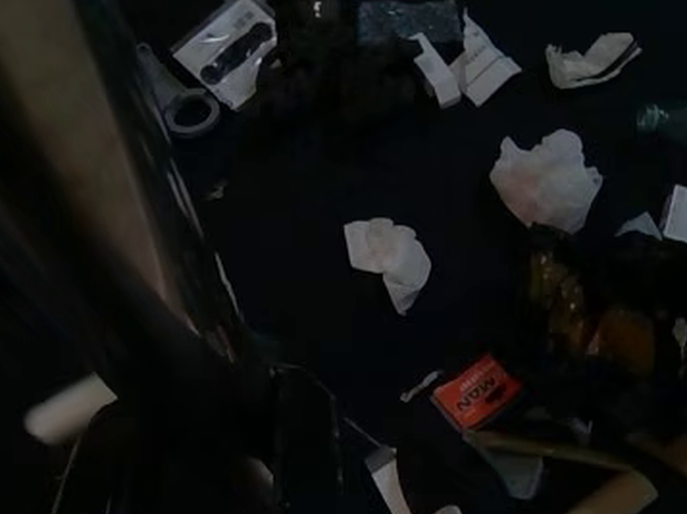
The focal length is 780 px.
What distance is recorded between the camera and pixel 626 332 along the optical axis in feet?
1.915

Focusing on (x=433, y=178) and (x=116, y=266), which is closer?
(x=116, y=266)

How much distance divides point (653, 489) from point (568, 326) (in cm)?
13.7

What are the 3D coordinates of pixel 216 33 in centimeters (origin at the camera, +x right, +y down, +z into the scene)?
(-12.1, -21.0, 74.0)

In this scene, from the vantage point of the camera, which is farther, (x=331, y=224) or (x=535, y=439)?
(x=331, y=224)

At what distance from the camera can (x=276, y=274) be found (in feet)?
2.170

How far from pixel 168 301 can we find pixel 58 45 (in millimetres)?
24

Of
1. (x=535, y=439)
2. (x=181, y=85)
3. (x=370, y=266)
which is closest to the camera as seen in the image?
(x=535, y=439)

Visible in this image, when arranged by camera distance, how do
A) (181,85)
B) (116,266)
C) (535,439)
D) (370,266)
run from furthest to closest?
1. (181,85)
2. (370,266)
3. (535,439)
4. (116,266)

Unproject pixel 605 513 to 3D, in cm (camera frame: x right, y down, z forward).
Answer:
(19.2, 18.9, 57.5)

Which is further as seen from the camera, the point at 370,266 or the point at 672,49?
the point at 672,49

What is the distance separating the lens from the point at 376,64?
0.698 meters

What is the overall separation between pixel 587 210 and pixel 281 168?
26.2cm

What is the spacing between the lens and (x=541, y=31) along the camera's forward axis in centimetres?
76.3

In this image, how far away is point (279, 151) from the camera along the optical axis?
2.321 ft

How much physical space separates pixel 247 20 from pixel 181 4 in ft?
0.251

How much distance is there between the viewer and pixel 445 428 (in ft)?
2.013

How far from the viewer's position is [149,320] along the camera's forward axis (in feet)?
0.230

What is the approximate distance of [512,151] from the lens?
0.676 meters

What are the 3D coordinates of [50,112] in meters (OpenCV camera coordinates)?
(-0.024, -0.012, 0.062)

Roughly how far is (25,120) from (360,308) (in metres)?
0.592

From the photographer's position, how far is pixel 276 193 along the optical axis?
690 millimetres

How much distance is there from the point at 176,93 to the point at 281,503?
0.689m
